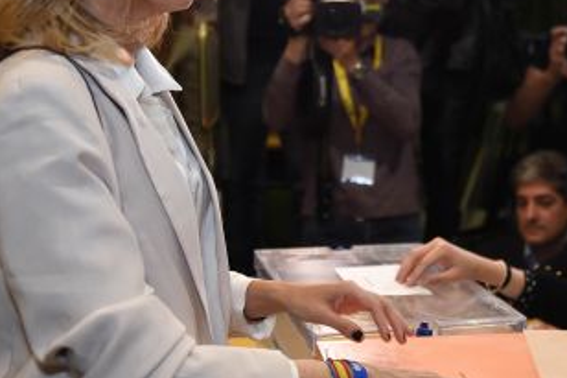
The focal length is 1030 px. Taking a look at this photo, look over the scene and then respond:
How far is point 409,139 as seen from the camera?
3.09 m

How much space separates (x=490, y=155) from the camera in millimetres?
3647

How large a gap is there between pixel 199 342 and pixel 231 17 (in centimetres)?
219

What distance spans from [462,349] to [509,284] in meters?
0.78

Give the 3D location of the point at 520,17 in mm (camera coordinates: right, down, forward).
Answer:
(1275, -925, 5464)

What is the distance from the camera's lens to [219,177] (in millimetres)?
3302

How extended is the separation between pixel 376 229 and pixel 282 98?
50 cm

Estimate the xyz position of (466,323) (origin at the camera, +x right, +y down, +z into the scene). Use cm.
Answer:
(27, 20, 148)

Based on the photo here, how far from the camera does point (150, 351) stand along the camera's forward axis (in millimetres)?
927

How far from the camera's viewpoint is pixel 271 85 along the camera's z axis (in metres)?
2.95

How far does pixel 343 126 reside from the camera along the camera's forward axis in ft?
9.93

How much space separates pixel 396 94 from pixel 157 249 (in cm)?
201

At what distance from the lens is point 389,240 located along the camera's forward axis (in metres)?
3.10

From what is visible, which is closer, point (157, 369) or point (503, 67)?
point (157, 369)

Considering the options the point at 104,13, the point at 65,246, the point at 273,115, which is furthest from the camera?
the point at 273,115

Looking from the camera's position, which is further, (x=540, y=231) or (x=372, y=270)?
(x=540, y=231)

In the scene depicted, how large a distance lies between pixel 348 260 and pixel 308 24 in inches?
41.8

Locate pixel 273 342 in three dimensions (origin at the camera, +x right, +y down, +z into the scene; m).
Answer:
(-0.02, 0.26, 1.80)

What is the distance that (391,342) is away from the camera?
1.34 meters

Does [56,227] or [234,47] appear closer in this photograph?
[56,227]

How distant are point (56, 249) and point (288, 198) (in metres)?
3.12

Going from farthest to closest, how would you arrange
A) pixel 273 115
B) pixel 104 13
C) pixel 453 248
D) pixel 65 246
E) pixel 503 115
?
pixel 503 115 → pixel 273 115 → pixel 453 248 → pixel 104 13 → pixel 65 246

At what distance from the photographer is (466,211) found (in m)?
3.75
